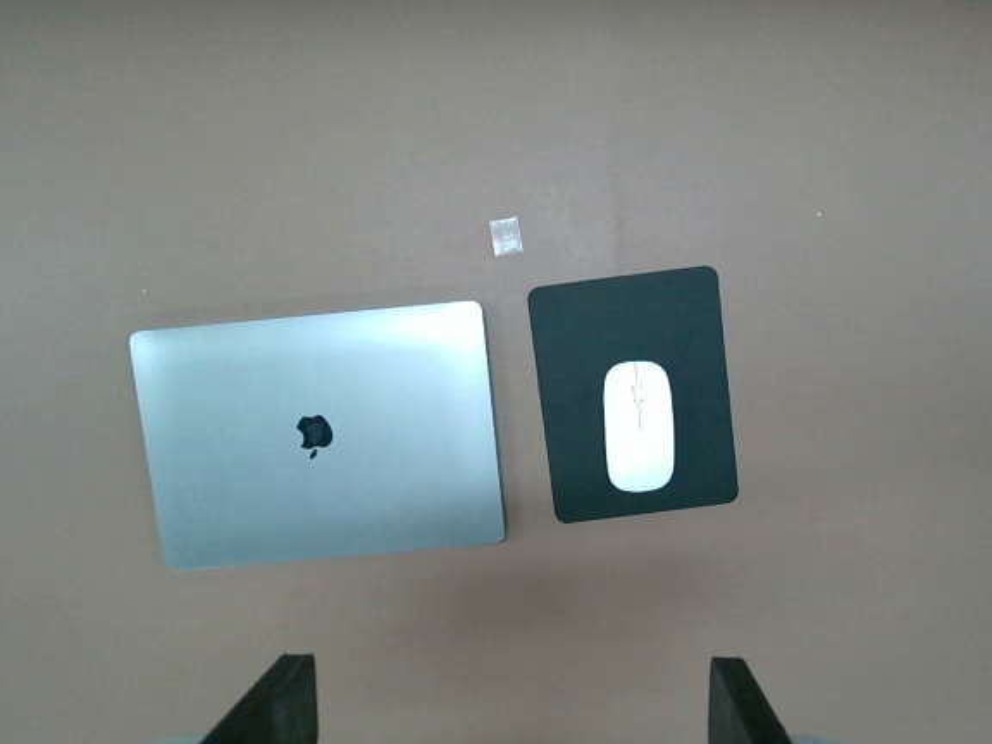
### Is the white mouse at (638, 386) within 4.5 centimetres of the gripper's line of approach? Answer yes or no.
No.

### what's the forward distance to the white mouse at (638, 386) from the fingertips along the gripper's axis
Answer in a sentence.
The forward distance from the fingertips along the approach axis to the white mouse at (638, 386) is 41.7 centimetres.

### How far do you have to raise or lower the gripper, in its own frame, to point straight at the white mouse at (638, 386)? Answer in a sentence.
The TCP, moving up or down in the gripper frame to center on the white mouse at (638, 386), needs to go 5.5 centimetres up.

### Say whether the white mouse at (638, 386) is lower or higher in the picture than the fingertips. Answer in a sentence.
The white mouse at (638, 386) is higher in the picture.

